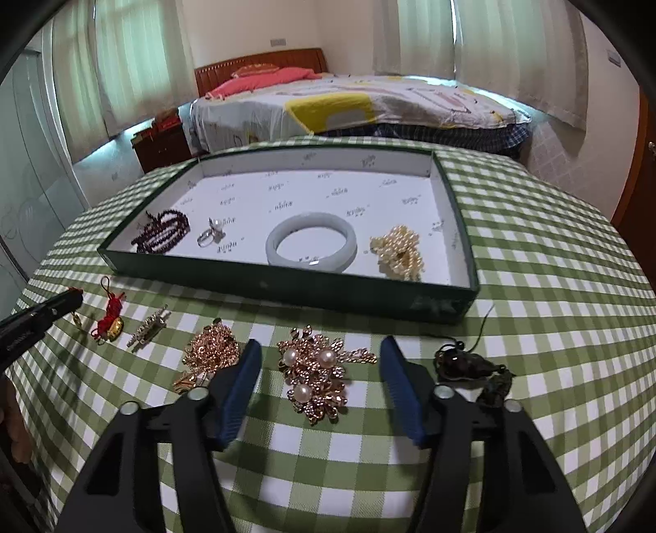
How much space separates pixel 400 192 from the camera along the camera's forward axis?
0.796ft

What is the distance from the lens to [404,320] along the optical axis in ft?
0.474

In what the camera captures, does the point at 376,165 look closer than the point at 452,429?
No

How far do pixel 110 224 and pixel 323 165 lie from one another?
36.2 cm

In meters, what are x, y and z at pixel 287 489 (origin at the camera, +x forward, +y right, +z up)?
(0.087, -0.015, -0.097)

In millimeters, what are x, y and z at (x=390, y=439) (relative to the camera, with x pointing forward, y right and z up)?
(100, 34, -76)

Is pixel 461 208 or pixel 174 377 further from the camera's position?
pixel 461 208

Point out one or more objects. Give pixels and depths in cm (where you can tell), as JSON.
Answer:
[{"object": "gold filigree brooch", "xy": [209, 357], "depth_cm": 13.6}, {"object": "ring", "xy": [209, 236]}, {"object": "gold ingot", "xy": [109, 324], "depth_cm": 15.7}, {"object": "silver rhinestone brooch", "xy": [149, 326], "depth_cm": 14.9}, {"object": "pearl brooch", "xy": [318, 371], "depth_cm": 11.5}]

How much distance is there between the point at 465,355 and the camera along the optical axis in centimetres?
11.0

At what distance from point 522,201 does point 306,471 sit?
14.05 inches

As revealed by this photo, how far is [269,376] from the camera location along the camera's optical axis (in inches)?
5.10

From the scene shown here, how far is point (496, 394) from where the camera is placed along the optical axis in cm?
9.3

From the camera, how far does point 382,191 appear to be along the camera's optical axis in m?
0.245

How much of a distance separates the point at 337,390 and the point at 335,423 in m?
0.017

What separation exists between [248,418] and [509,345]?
0.522 feet

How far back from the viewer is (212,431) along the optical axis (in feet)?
0.203

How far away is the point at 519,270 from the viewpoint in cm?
15.9

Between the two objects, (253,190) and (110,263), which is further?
(253,190)
